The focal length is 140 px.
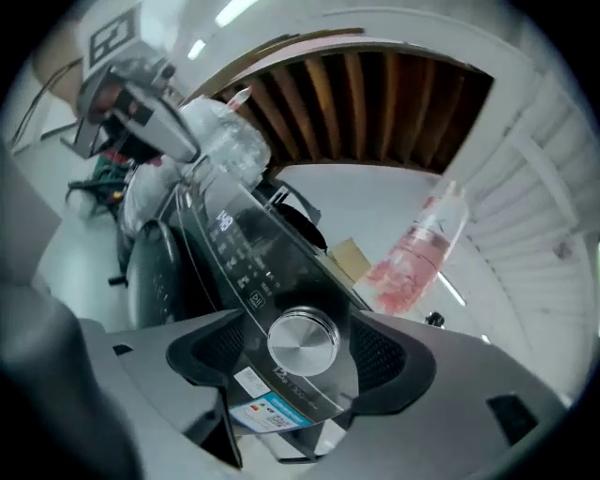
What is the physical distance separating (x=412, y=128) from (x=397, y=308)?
5.218 ft

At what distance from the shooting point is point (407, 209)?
4.403 feet

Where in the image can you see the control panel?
(247, 273)

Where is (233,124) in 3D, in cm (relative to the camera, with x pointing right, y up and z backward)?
(-30.7, 53.9, -51.4)

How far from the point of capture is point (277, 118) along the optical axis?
3.898 feet

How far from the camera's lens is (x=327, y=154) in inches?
62.03

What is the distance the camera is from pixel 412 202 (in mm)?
1329

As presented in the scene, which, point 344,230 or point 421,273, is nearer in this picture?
point 421,273

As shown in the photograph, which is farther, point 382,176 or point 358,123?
point 382,176

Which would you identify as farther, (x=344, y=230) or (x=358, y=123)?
(x=344, y=230)

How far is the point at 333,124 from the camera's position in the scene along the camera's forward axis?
1.15m

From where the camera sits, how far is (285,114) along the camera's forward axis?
1.16 m

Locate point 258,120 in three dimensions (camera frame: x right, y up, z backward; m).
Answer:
(-0.461, 1.325, -1.259)

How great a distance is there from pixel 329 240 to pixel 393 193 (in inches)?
36.15

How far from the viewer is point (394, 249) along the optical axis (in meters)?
0.14

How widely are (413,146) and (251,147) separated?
1.64 metres

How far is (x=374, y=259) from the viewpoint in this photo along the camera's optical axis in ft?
4.59

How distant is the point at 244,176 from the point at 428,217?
2.877 ft
